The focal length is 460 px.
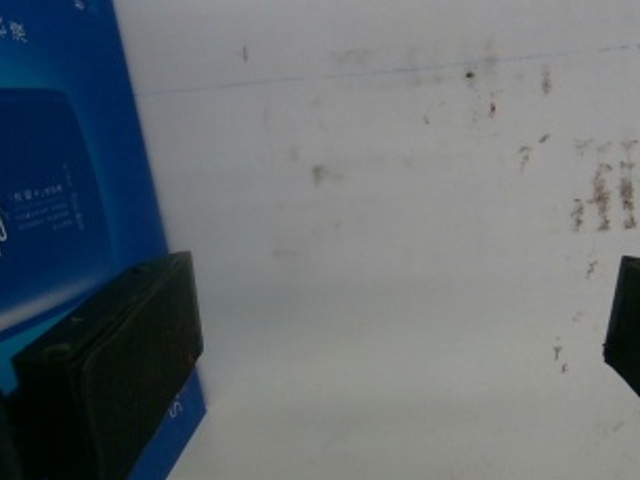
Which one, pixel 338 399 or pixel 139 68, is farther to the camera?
pixel 338 399

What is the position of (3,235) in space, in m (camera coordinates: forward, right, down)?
(0.127, -0.084, -0.001)

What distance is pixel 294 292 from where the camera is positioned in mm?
222

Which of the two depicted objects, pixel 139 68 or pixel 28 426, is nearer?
pixel 28 426

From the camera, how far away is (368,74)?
0.625ft

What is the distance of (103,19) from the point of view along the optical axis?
186mm

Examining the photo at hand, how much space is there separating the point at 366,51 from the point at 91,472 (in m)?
0.17

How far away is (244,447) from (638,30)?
27.2cm

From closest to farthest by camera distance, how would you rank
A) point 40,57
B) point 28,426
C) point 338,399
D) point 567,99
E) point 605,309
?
point 28,426
point 40,57
point 567,99
point 605,309
point 338,399

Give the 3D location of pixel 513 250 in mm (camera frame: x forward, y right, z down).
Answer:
(204, 89, 5)

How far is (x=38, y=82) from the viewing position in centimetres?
14.6

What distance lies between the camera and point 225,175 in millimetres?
210

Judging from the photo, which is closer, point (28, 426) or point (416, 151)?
point (28, 426)

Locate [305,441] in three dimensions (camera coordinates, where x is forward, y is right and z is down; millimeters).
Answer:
(245, -7, 109)

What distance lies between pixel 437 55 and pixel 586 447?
212 millimetres

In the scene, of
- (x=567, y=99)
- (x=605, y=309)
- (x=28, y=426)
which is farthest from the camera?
(x=605, y=309)

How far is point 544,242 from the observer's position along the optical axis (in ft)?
0.66

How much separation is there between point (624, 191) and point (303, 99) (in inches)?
5.79

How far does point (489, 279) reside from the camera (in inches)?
8.22

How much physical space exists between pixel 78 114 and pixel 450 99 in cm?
14.2

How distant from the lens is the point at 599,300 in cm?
20.5

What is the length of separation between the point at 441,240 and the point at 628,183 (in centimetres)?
8.5

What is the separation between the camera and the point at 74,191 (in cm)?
15.8
